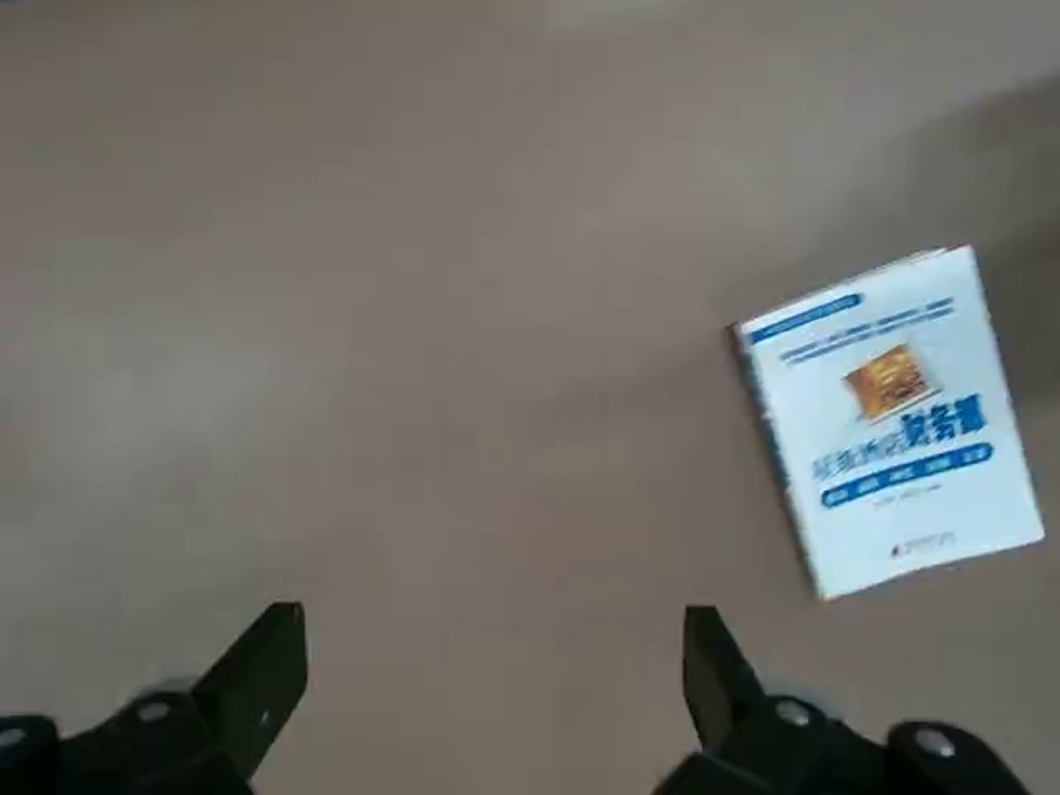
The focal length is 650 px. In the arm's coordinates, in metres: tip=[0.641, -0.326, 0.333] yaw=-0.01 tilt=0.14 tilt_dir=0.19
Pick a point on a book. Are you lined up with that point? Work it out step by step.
Book: pixel (891, 424)
Going straight down, the gripper lands at: (470, 430)
Gap right in the image: about 0.324 m
Gap up in the image: about 0.001 m
Image right, in the arm's axes = (cos(yaw), sin(yaw)) = (cos(-0.01), sin(-0.01)) = (1.000, -0.010)
Image up, in the arm's axes = (-sin(yaw), cos(yaw)) = (0.010, 1.000)
Move = gap right * image right + gap up * image up = 0.324 * (1.000, -0.010) + 0.001 * (0.010, 1.000) = (0.324, -0.002) m
Target = tip + move = (0.641, -0.326) + (0.324, -0.002) = (0.965, -0.328) m
Length of the move = sqrt(0.324^2 + (-0.002)^2) = 0.324 m
Lined up (within 0.02 m)? 0.324 >= 0.02, so no
